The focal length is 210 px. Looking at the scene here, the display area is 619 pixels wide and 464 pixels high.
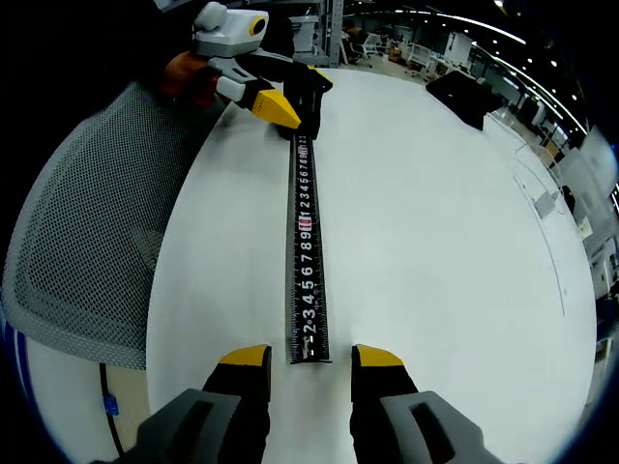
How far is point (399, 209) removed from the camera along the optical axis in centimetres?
18.9

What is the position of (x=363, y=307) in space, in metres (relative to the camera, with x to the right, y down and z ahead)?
(0.039, 0.047, 0.146)

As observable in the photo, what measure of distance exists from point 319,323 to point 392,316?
0.204ft

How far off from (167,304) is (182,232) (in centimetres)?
7.1

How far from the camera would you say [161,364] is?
11.4 centimetres

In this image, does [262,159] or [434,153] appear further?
[434,153]

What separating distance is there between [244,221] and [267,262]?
46mm

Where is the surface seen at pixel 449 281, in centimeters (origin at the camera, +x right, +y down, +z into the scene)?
(12.7, 3.3, 15.6)

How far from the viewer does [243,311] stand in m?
0.14

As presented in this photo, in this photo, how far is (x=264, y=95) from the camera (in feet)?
0.48

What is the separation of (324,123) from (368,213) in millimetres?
166

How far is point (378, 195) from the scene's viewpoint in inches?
7.70

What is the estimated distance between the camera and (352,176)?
20.6 cm

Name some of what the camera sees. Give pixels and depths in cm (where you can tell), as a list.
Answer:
- blade (307, 243): 14.9 cm
- grey mesh chair seat (88, 243)

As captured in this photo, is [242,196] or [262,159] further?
[262,159]

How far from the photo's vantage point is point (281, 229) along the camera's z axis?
6.86 inches

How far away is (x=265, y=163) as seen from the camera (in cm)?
21.3

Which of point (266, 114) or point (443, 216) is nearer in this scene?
point (266, 114)
